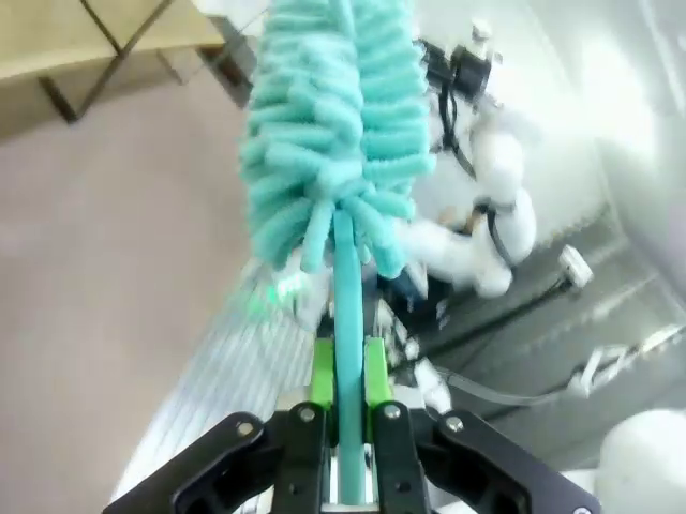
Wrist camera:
Distance of the spot at (312,242) from the lens?
a: 44.8 cm
b: 85.5 cm
c: 12.3 cm
d: 23.4 cm
c
How much farther away does the spot at (204,69) sit than the spot at (254,488)?
a: 52.3 cm
b: 88.8 cm
b
quick q: the spot at (313,282) farther from cam than the duster at (331,127)?
a: Yes
b: No
a
How far is the spot at (378,315) from me, looking through this camera?
a: 71.6 cm
b: 133.9 cm
c: 250.6 cm
b
Distance of the spot at (637,60) from the lens?
a: 77.7 cm
b: 157.1 cm
b
Using depth, how far is the spot at (204,69) from the duster at (331,127)?
a: 202.4 cm
b: 109.5 cm
b
If I'm looking through this camera, how far away is the spot at (407,423)?
a: 5.4 cm
b: 9.9 cm
b
The spot at (254,488) to the spot at (313,282), how far?
a: 180.9 cm
b: 340.1 cm
c: 96.2 cm
d: 639.4 cm
c
